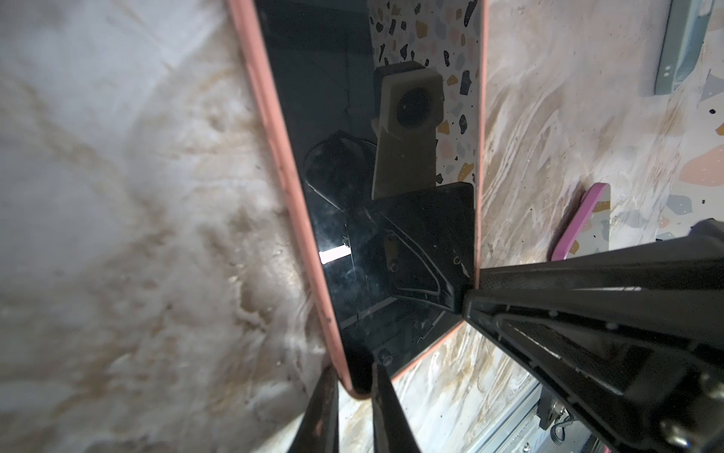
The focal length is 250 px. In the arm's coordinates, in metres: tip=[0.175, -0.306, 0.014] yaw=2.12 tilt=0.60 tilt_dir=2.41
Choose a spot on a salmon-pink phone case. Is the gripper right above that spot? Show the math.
Salmon-pink phone case: at (245, 16)
Going straight down, the gripper lands at: (354, 385)
Offset right in the picture ≈ -0.024 m
Offset up in the picture ≈ 0.102 m
Picture right, in the arm's axes = (cos(yaw), sin(yaw)) = (cos(2.12), sin(2.12)) = (-0.522, 0.853)
Picture up, in the arm's axes = (-sin(yaw), cos(yaw)) = (-0.853, -0.522)
Move = offset right × picture right + offset up × picture up = -0.024 × (-0.522, 0.853) + 0.102 × (-0.853, -0.522) = (-0.074, -0.074) m
Target = tip + move = (0.175, -0.306) + (-0.074, -0.074) = (0.101, -0.380) m
Length of the move = √((-0.074)² + (-0.074)²) = 0.105 m
Lined up (within 0.02 m)? 0.105 ≥ 0.02, so no
